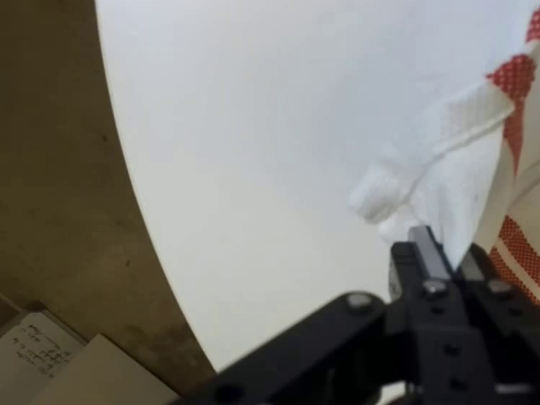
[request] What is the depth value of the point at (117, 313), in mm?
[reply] Roughly 1545 millimetres.
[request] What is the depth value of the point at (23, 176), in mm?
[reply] Roughly 1444 millimetres.
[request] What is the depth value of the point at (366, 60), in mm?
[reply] Roughly 238 millimetres.
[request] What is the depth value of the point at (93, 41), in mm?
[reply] Roughly 1194 millimetres.
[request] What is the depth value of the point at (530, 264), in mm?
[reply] Roughly 247 millimetres.
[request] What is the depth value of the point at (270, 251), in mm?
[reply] Roughly 303 millimetres.
